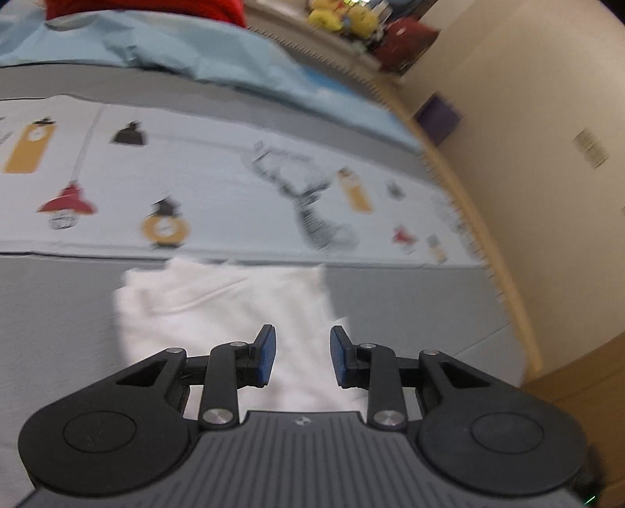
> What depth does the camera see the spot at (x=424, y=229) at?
69.7 cm
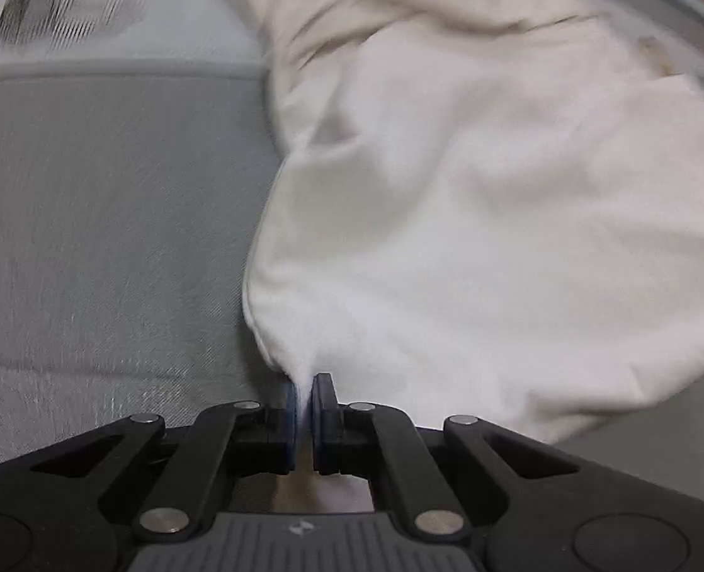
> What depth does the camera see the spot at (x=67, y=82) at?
26.8 cm
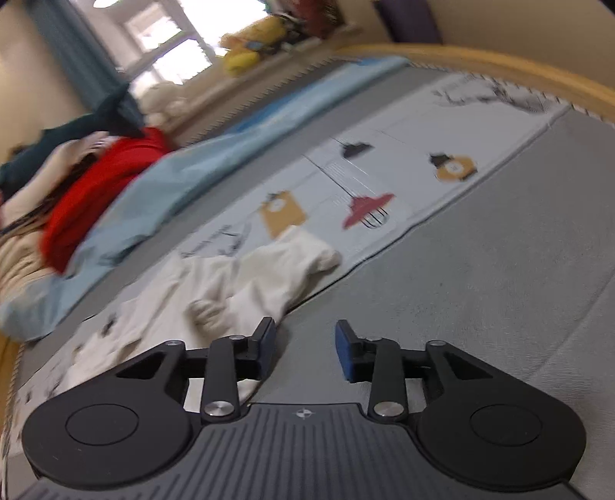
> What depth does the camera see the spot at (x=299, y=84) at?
99.8 cm
